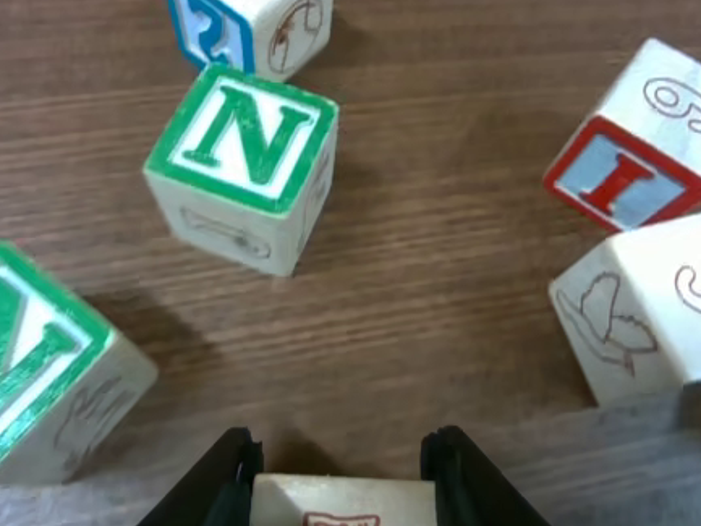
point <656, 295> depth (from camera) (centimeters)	9.7
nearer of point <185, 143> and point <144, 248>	point <185, 143>
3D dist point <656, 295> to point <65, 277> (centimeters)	12.4
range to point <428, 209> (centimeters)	13.6
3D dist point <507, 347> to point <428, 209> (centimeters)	4.0
